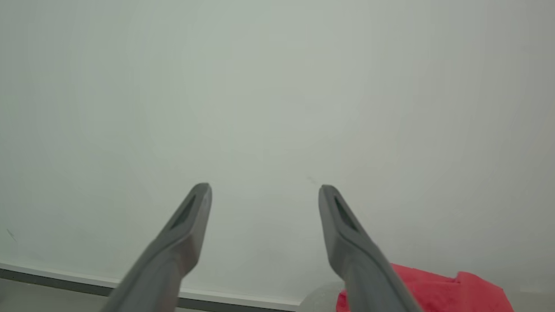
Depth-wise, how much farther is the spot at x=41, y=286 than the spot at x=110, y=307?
The depth of the spot at x=41, y=286 exceeds that of the spot at x=110, y=307 by 74.4 cm.
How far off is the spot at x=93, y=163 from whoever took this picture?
From where the picture was taken, the spot at x=93, y=163 is about 68.3 cm away.
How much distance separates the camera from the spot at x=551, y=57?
In this image, the depth of the spot at x=551, y=57 is roughly 52.2 cm.
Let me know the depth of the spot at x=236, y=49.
The estimated depth of the spot at x=236, y=49 from the camera is 58.1 cm.
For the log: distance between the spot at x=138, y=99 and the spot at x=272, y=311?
The vector from the spot at x=138, y=99 to the spot at x=272, y=311 has a length of 65.6 cm.
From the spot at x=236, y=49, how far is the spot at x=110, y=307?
The spot at x=236, y=49 and the spot at x=110, y=307 sit about 58.4 cm from each other.
